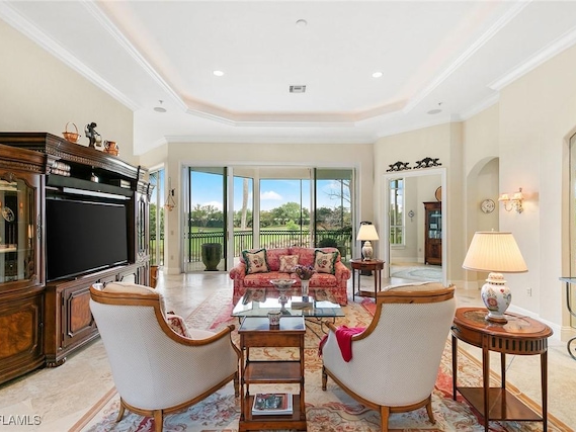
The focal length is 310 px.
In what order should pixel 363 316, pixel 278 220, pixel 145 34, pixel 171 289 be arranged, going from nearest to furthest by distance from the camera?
pixel 145 34 → pixel 363 316 → pixel 171 289 → pixel 278 220

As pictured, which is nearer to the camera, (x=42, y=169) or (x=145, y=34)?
(x=42, y=169)

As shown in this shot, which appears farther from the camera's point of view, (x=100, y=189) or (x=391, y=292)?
(x=100, y=189)

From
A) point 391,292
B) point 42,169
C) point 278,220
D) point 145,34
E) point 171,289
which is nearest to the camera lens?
point 391,292

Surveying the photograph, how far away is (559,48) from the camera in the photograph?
3.28 meters

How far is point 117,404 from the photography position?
2.35 metres

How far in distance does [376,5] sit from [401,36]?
2.29 ft

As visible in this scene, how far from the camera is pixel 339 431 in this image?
198 centimetres

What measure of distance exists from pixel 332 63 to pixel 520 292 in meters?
3.93

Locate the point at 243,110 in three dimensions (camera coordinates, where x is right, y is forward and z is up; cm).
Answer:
(-87, 605, 208)

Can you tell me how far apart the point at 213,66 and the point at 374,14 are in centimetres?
222

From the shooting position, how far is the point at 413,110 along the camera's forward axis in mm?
5396

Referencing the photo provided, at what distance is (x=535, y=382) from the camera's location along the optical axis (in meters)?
2.53

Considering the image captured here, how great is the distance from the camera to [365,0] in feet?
9.42

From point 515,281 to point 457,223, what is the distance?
1880 millimetres

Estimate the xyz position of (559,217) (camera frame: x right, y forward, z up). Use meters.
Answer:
(3.05, 3.37, -0.01)

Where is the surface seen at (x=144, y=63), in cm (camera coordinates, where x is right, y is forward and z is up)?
(-180, 388, 192)

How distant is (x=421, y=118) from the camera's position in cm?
584

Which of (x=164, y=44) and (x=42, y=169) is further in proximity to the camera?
(x=164, y=44)

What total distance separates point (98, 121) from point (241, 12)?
2.70m

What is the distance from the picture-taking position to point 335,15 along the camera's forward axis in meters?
3.10

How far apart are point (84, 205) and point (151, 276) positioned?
2.16 metres

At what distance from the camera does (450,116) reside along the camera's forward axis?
5.65 m
